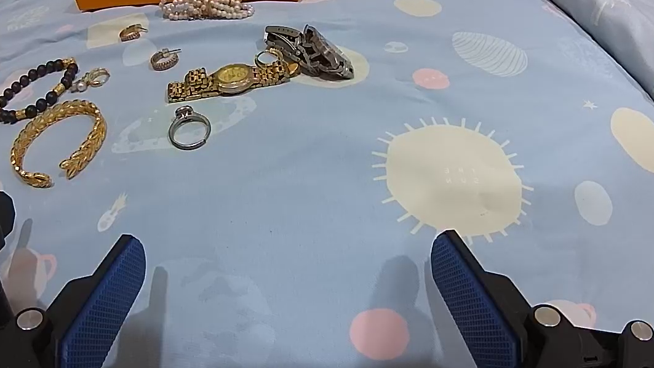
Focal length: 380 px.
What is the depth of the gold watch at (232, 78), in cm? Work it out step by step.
Actual size ≈ 7.1 cm
Opposite edges: (167, 88), (297, 70)
Size in pixels = √((297 - 167)² + (88 - 70)²) = 131 px
Distance = focal length × actual size / size in pixels = 380 × 7.1 / 131 = 20.6 cm
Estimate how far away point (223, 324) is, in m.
0.115
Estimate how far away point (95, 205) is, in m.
0.151
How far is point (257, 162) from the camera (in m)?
0.163
